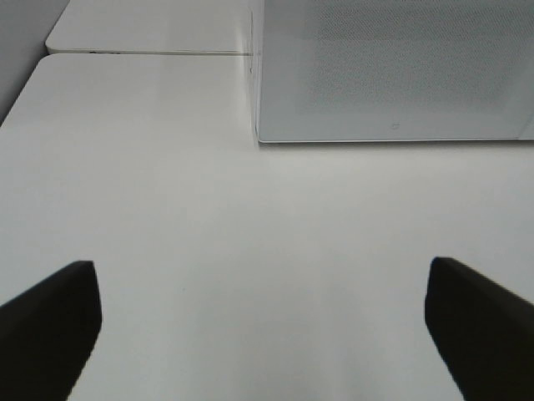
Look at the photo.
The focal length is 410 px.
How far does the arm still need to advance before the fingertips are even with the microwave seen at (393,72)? 36.4 cm or so.
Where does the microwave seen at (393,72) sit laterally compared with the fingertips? It comes to 14.6 cm right.
